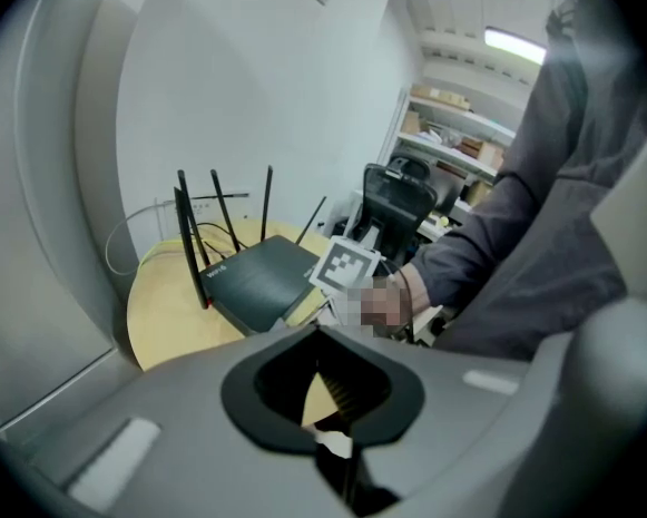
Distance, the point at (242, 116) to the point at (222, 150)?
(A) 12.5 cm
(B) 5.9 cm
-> A
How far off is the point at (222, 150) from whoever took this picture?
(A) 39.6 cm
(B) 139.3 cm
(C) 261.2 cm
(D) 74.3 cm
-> A
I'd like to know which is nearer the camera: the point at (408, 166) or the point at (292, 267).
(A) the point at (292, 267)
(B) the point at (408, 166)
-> A
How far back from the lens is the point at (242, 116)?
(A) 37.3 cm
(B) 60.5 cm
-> A
